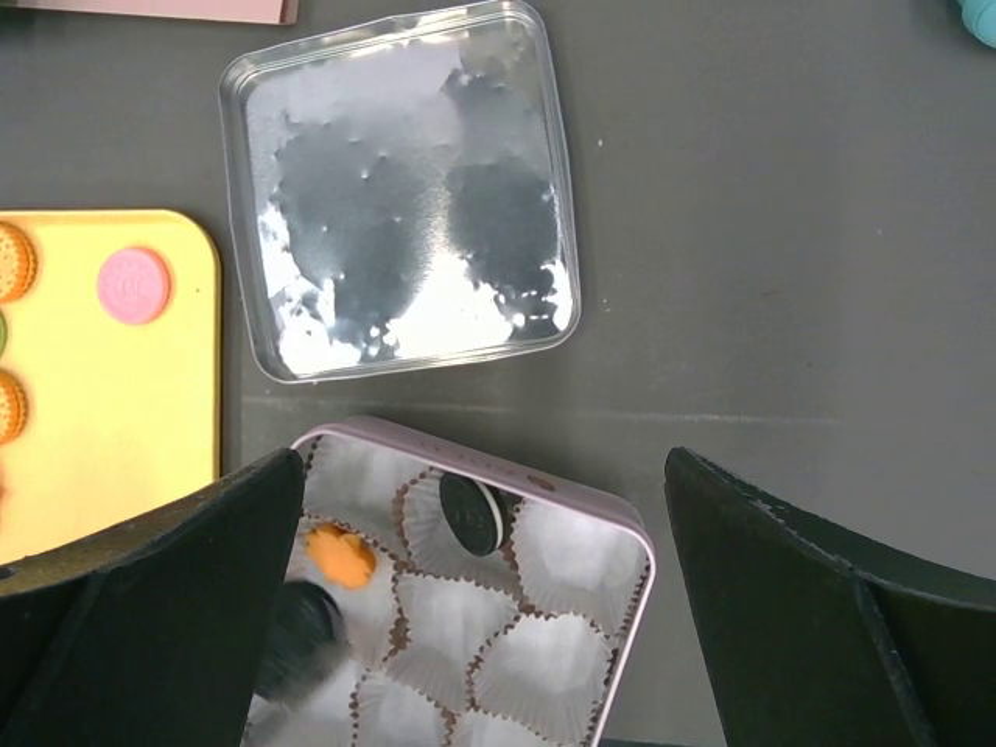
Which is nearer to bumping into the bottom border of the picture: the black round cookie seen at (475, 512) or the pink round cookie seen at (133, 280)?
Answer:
the black round cookie
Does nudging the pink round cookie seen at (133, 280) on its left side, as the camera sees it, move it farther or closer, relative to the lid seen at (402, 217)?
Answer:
closer
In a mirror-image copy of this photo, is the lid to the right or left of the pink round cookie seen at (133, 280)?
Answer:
left
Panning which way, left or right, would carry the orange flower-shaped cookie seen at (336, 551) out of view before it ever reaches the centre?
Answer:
right
